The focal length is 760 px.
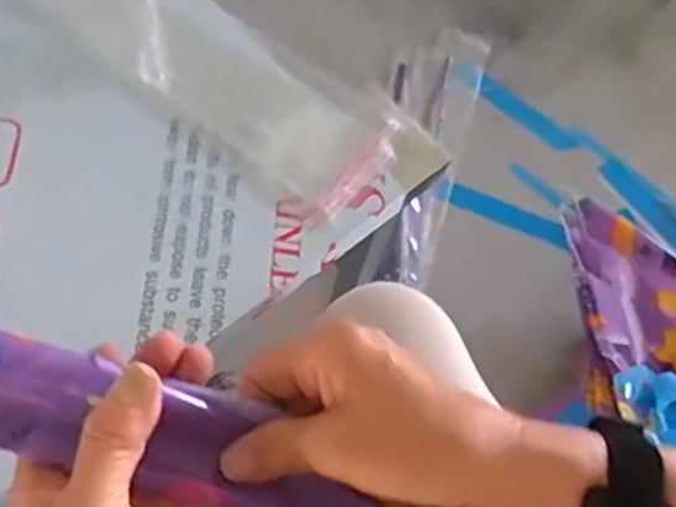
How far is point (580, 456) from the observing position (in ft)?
0.993

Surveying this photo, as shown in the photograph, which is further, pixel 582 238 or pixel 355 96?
pixel 582 238

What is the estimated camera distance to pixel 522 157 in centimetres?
122.1

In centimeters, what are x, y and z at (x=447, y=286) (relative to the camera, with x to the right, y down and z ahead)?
(20.6, 6.7, 148.2)

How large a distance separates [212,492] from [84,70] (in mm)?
450

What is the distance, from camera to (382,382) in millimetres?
311

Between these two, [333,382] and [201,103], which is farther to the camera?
[201,103]

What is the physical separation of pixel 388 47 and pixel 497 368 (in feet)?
1.860

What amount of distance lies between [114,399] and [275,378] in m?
0.075

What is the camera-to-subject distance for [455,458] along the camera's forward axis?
11.68 inches

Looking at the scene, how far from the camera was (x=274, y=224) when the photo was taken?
2.055ft

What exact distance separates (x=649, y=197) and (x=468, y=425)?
1028 millimetres

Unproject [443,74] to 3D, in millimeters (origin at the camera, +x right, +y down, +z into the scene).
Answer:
(170, -293, 1300)

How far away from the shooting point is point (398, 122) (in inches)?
26.88

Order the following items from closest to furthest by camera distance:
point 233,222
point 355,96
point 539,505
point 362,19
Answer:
point 539,505 → point 233,222 → point 355,96 → point 362,19

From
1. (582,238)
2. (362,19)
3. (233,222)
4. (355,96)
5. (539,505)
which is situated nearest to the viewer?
(539,505)

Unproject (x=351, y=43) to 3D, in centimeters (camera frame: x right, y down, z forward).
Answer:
(1.8, -34.4, 128.8)

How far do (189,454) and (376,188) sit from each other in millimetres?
370

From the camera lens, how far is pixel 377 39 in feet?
4.251

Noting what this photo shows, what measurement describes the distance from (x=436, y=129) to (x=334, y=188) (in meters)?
0.601

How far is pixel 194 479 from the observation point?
0.328 meters

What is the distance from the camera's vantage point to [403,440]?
0.299 meters

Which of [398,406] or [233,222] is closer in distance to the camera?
[398,406]
